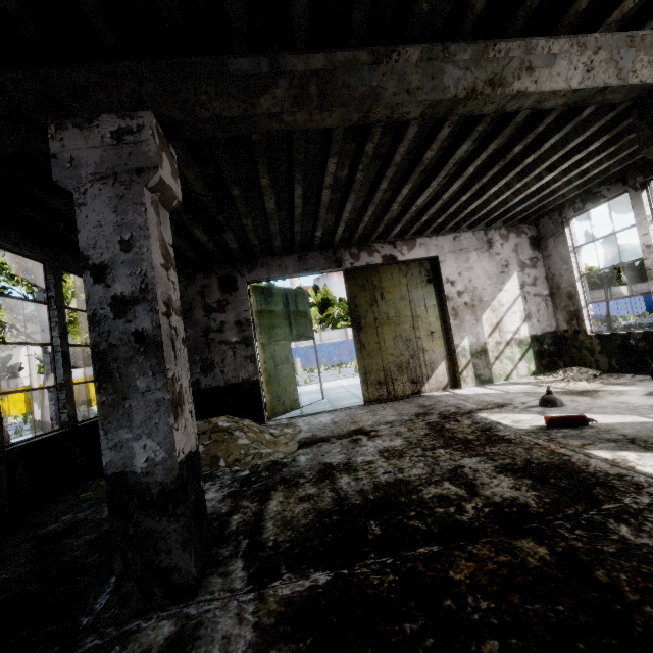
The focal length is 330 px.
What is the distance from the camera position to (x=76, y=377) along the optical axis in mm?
33406

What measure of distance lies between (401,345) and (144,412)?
25.6 ft

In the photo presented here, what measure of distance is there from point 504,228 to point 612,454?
25.3 ft

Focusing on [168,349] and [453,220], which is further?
[453,220]

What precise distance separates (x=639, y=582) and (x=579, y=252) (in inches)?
360

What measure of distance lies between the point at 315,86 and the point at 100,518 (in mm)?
5650

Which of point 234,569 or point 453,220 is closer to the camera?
point 234,569

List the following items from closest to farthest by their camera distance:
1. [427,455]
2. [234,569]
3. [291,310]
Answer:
[234,569] < [427,455] < [291,310]

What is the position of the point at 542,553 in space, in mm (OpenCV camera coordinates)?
(1587, 1669, 2400)

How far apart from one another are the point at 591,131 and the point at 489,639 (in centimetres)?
682

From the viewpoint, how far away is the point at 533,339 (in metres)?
9.57

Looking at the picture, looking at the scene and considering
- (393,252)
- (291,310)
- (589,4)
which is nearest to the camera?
(589,4)

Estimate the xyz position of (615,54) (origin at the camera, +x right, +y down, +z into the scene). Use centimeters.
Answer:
(291, -273, 328)

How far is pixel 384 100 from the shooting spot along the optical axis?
10.2 feet

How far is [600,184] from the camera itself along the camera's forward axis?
773 centimetres

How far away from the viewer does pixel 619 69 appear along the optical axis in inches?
131

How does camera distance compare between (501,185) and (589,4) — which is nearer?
(589,4)

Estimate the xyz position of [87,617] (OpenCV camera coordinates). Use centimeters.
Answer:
(-182, 221, 248)

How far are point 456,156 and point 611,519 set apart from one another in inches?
202

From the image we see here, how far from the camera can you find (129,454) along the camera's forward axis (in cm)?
252

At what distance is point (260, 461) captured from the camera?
5547mm

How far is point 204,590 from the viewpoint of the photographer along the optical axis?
2580mm

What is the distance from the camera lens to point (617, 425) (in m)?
4.64
